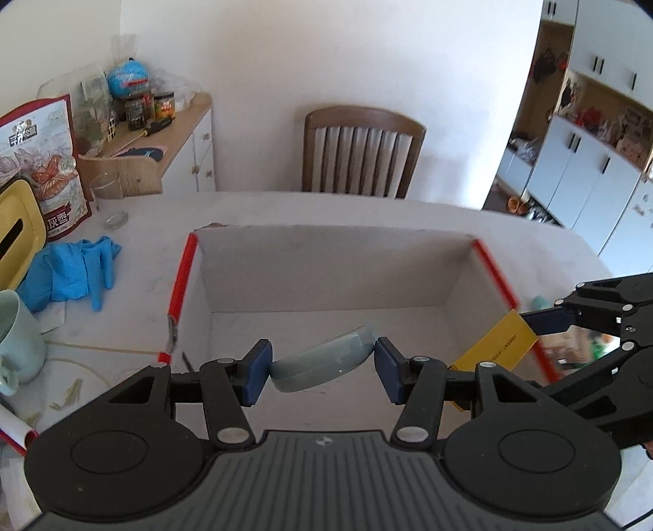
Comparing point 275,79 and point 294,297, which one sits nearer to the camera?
point 294,297

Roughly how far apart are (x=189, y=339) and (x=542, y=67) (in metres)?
3.52

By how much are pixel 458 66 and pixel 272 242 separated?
117.2 centimetres

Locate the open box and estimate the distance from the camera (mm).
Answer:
(326, 273), 303 mm

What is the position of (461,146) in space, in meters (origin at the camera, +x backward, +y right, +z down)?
(-1.188, 0.621, -0.565)

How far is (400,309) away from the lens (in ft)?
1.16

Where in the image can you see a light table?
(134, 229)

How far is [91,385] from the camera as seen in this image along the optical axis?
229 mm

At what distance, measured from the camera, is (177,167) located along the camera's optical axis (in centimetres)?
60.0

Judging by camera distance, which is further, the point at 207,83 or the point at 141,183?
the point at 207,83

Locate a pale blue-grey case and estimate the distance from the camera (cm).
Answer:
[325, 361], 12.5 cm

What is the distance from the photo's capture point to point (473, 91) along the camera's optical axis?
3.285ft

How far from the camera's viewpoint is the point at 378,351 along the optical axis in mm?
130

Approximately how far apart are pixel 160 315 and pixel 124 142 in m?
0.58

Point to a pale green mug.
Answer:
(17,339)

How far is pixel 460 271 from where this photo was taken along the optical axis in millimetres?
320

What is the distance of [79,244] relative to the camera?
0.30m

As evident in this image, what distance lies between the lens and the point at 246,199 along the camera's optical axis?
49.3cm

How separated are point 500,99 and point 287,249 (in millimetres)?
1331

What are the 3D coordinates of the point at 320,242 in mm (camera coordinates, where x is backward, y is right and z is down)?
(-280, -2, -27)

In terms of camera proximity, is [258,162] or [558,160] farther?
[558,160]
